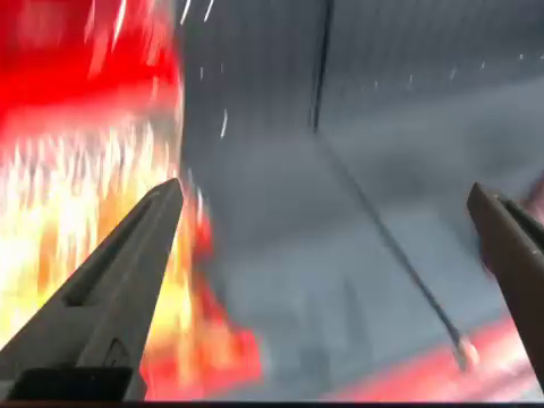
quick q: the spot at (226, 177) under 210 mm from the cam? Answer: Nope.
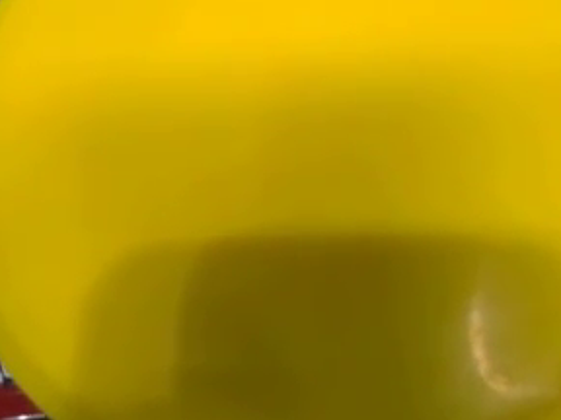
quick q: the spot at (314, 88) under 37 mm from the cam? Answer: Nope.
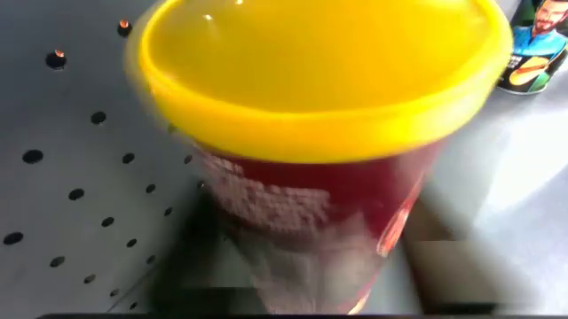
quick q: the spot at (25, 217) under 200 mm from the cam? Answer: Yep.
